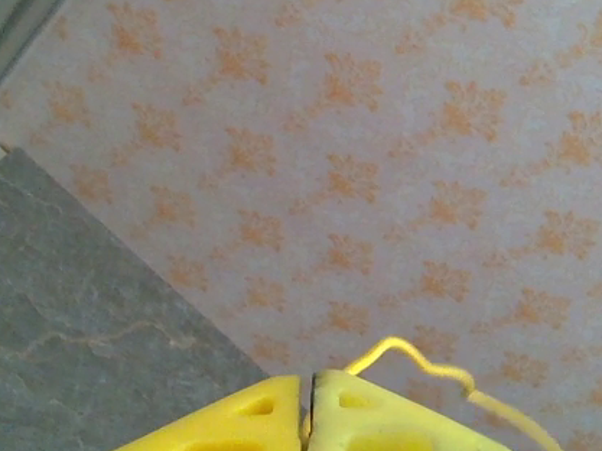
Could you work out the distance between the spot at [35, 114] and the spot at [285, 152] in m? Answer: 0.263 m
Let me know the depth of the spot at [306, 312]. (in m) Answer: 0.643 m
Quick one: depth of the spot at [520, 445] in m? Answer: 0.689 m
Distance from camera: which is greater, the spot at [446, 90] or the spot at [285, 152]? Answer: The spot at [285, 152]
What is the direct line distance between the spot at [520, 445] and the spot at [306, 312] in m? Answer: 0.309 m
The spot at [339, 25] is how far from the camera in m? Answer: 0.418 m
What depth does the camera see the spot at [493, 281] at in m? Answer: 0.536 m
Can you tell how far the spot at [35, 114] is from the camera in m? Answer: 0.567 m
